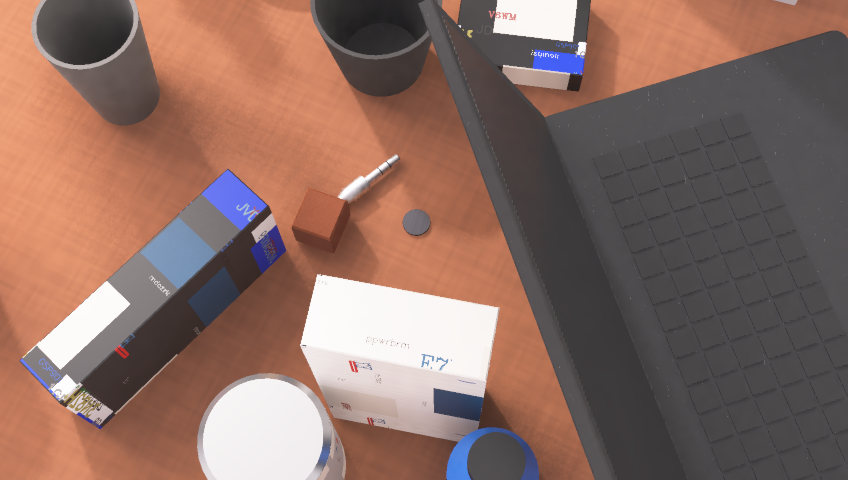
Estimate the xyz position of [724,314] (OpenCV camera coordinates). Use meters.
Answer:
(0.197, 0.049, 0.735)

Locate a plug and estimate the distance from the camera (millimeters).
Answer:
[364,183], 770 millimeters

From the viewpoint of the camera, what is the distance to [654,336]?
0.730 meters

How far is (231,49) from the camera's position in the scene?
0.821 meters

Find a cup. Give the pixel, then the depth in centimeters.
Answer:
(375, 37), 81.8 centimeters

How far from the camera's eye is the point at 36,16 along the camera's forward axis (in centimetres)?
71.5

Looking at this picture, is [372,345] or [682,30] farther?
[682,30]

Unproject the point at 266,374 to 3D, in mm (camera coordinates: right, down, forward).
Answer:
(-88, 75, 628)

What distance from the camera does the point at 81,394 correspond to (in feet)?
2.177

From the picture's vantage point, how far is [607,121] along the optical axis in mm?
783

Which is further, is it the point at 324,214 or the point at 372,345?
the point at 324,214

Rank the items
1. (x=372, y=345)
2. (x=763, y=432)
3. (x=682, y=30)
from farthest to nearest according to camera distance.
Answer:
(x=682, y=30), (x=763, y=432), (x=372, y=345)

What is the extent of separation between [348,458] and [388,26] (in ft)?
1.032

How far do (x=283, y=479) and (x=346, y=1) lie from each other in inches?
13.77

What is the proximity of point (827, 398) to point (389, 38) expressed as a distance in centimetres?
39.0

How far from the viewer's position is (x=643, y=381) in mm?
694

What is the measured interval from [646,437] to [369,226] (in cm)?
24.9

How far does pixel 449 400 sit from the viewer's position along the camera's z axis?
60.5cm

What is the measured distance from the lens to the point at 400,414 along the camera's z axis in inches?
26.42
